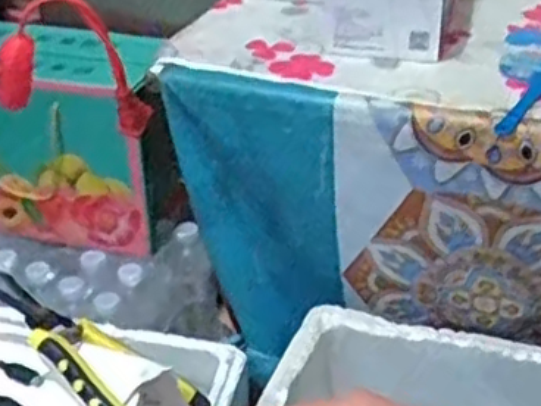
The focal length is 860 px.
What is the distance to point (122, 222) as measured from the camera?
1.077 m

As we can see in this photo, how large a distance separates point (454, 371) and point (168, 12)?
21.60 inches

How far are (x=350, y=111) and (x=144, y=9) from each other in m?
0.397

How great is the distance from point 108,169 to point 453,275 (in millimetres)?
431

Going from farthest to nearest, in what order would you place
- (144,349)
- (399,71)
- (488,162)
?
(144,349)
(399,71)
(488,162)

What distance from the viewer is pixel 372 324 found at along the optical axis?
887mm

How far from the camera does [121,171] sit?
1.033 metres

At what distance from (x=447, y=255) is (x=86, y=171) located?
1.471 feet

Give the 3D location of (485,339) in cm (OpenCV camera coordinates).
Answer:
(21.7, 13.7, 85.1)

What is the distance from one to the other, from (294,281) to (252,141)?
17.6 cm

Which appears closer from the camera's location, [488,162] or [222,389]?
[488,162]

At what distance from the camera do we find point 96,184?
1048 mm

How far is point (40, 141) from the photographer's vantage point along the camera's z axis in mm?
1027

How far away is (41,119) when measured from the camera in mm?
1011

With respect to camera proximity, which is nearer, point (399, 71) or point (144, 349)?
point (399, 71)

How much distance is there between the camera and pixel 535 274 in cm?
82.4

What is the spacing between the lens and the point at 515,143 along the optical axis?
74.6 centimetres

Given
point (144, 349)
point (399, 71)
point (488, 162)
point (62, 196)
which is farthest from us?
point (62, 196)

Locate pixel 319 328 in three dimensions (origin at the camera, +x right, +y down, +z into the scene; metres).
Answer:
(0.051, 0.131, 0.891)

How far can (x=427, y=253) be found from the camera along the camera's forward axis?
33.75 inches

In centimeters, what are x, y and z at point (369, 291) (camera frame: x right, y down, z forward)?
(10.7, 9.6, 91.9)

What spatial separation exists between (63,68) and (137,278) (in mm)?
264
